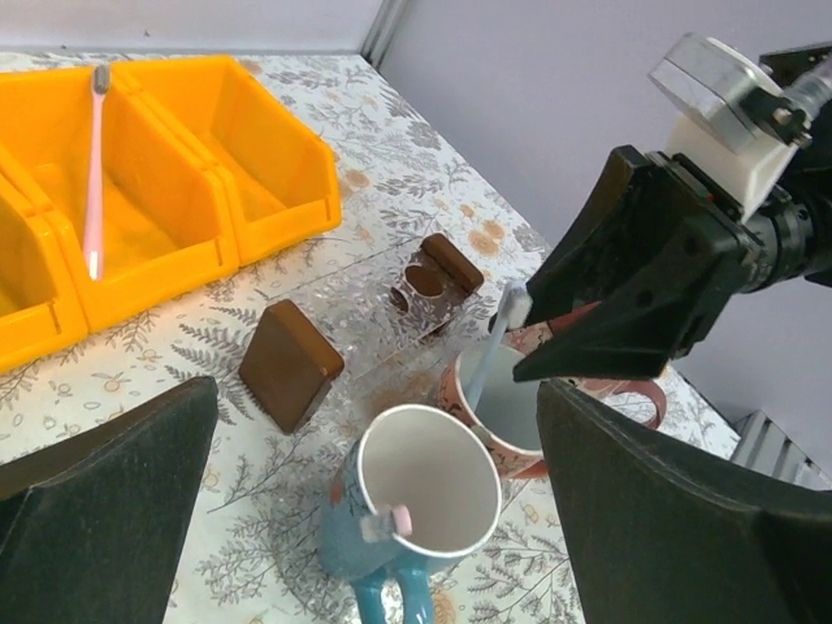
From the tips of the fingers, how far forward along the approach axis is the yellow bin at <21, 319> in mm? Digits only. -> 115
For alignment with the pink toothbrush at <102, 77>, is a left correction of the hand required? Yes or no? -> yes
Measure the sideways offset of the yellow bin at <21, 319> from the jaws. In mm, please. -> left 201
Is the pink toothbrush at <102, 77> beyond where the jaws end up after a 600 mm advance along their pointing direction? Yes or no? -> no
